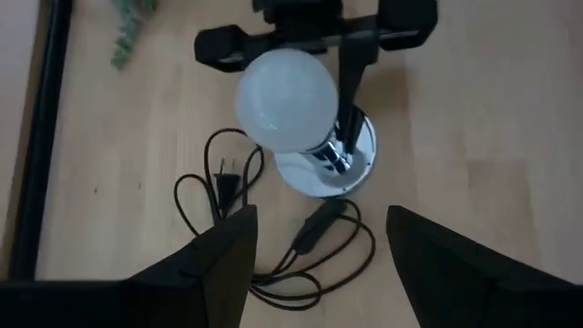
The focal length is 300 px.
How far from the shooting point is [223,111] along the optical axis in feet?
1.162

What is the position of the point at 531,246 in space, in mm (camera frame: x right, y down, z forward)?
(203, 69, 249)

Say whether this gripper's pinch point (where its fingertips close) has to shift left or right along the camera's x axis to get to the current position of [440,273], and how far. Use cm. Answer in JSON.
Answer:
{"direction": "right", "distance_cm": 2.6}

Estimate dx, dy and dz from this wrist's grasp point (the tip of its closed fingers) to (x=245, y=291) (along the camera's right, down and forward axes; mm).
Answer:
(-25, 20, -18)

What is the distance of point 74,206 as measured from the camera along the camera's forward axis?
380mm

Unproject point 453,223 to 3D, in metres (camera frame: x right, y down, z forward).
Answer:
(0.146, 0.053, 0.268)

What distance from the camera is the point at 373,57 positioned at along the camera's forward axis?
234 mm

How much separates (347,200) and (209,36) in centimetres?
19.5

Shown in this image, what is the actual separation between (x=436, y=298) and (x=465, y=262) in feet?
0.055

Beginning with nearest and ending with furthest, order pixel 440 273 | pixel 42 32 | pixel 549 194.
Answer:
pixel 440 273, pixel 549 194, pixel 42 32

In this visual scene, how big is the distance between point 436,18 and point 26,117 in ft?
1.792

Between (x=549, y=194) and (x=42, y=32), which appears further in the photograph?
(x=42, y=32)

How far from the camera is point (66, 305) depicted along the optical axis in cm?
3.6

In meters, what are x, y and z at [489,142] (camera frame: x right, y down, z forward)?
(0.184, -0.022, 0.275)

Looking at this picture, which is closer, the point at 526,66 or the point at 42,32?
the point at 526,66

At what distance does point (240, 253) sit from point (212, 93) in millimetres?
312

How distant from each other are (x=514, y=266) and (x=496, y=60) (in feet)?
0.990

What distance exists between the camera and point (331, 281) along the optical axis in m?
0.283

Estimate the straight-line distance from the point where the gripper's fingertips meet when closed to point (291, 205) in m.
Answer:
0.202

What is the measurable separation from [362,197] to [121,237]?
0.286 m

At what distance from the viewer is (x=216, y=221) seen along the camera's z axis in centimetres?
32.1

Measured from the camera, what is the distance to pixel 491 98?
0.283 meters

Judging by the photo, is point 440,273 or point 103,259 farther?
point 103,259

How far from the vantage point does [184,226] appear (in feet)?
1.095

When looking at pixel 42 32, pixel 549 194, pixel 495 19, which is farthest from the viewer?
pixel 42 32

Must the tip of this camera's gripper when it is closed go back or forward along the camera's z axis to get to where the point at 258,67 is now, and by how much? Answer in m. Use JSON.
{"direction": "forward", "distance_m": 0.052}

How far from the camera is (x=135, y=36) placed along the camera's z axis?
0.398 m
